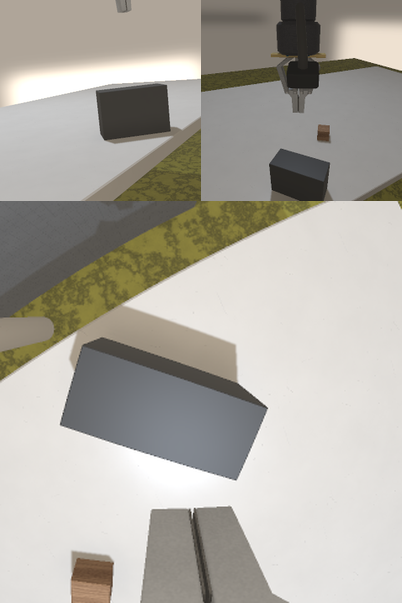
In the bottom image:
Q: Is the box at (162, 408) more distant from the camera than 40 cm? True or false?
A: False.
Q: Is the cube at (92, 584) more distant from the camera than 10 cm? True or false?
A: True.
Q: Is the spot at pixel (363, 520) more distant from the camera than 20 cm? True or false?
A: True.
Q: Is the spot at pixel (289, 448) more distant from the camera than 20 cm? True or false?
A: True.
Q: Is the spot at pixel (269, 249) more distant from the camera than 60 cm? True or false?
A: False.
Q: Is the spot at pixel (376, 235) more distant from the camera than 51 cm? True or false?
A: False.
